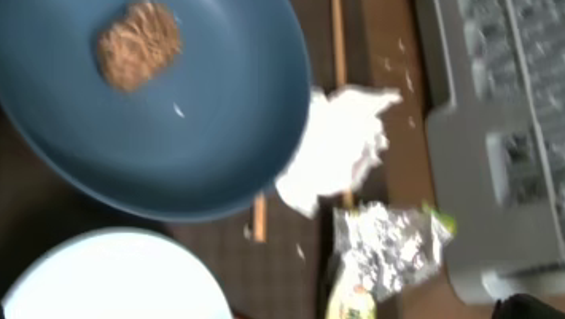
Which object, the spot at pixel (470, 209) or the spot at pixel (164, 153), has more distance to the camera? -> the spot at pixel (470, 209)
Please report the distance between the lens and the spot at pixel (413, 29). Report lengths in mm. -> 532 mm
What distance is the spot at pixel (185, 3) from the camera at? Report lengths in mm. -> 348 mm
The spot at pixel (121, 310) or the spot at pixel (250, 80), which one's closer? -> the spot at pixel (121, 310)
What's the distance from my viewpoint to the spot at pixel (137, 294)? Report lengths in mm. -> 280 mm
